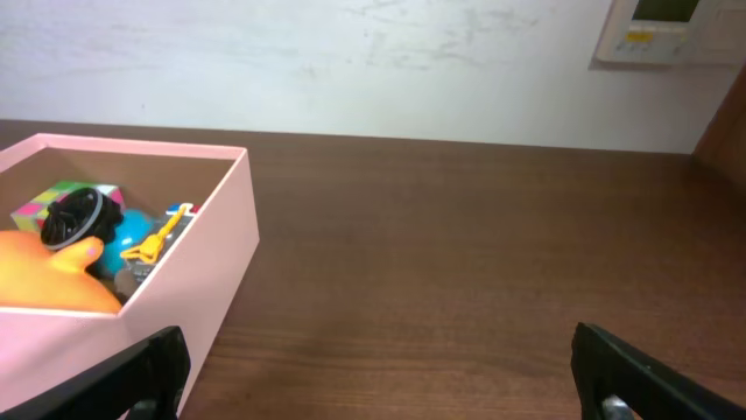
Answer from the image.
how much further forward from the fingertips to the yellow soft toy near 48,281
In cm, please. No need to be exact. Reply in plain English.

12cm from the fingertips.

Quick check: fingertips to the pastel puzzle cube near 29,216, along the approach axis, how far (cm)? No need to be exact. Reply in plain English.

That'd be 20cm.

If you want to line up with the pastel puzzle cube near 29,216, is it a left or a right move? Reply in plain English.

I'd say left.

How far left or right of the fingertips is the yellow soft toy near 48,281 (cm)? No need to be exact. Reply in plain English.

20cm to the left, more or less.

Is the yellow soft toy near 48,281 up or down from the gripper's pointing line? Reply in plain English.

Move the gripper down.

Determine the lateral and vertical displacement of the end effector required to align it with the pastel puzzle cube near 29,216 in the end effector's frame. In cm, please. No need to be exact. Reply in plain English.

Shift 28cm to the left and 6cm down.

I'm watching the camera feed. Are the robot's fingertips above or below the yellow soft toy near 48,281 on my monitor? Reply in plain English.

In the photo, the robot's fingertips are below the yellow soft toy near 48,281.

